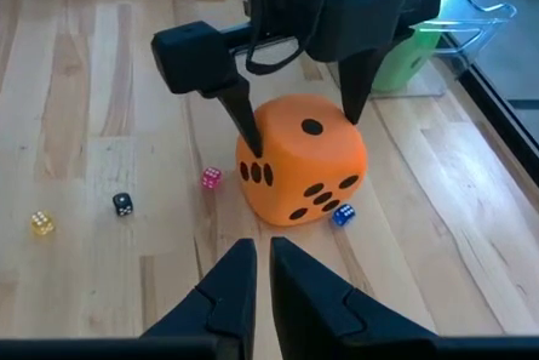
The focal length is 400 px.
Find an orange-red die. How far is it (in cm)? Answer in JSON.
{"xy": [298, 182], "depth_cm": 28.8}
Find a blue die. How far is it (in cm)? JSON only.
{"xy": [344, 215], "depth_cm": 34.1}
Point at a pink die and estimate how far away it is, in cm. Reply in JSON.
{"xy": [212, 175], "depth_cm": 34.6}
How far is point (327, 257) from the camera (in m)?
0.327
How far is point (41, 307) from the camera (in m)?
0.276
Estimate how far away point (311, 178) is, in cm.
28.7
